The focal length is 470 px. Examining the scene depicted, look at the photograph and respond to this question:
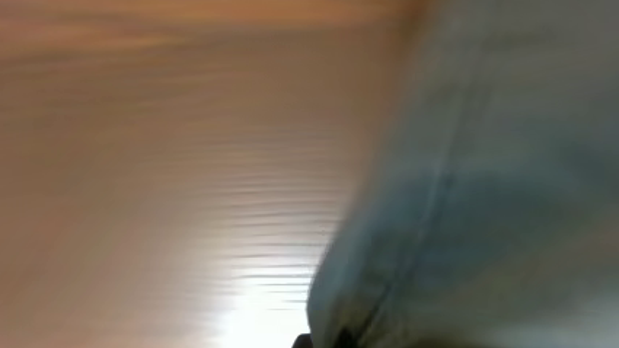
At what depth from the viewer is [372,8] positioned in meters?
0.22

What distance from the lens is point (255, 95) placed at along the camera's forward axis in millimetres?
239

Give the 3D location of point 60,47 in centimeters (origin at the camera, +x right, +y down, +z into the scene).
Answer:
(-13.6, -6.9, 26.3)

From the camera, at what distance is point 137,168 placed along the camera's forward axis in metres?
0.26

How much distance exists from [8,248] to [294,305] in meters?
0.18

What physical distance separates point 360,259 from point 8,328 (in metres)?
0.23

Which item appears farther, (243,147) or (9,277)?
(9,277)

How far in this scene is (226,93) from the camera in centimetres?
24.3

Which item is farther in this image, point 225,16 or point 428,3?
point 225,16

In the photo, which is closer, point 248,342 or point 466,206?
point 466,206

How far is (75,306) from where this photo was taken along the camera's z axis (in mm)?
279

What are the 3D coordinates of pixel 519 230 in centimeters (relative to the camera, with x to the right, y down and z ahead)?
(9.7, 2.6, 21.5)

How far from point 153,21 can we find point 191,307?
0.15m

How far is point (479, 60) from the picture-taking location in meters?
0.21

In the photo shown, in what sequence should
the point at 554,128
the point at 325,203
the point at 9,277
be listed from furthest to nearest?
the point at 9,277 → the point at 325,203 → the point at 554,128

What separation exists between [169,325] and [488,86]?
0.21 meters

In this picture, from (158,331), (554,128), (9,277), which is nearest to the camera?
(554,128)

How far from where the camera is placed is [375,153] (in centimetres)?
22.7

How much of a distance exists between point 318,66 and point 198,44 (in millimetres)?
63

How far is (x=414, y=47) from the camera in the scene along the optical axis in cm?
21.8

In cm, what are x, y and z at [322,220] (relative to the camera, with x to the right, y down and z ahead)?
(0.7, 2.3, 23.7)

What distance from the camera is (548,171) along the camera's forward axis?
0.687 ft

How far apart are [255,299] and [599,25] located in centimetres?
20.6
